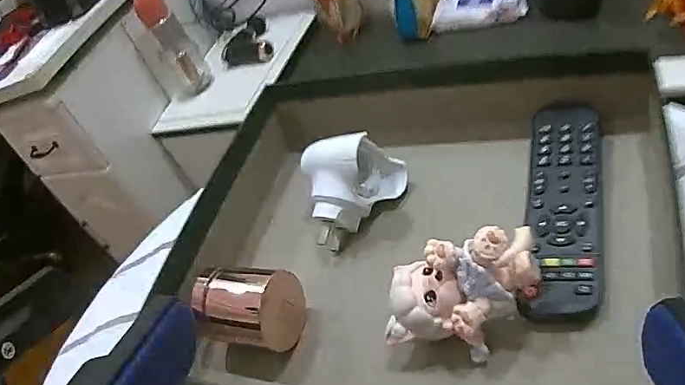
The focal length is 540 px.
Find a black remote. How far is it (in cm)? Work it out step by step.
Pixel: (563, 169)
Edge pixels: (527, 210), (601, 215)
Apparent size = sqrt((601 - 527)^2 + (215 - 210)^2) = 74 px
True size: about 4.2 cm
Distance from the camera = focal length * true size / apparent size = 540 * 4.2 / 74 = 30.6 cm
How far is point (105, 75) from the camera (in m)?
0.98
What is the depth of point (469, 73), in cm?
35.2
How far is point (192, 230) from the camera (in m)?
0.32
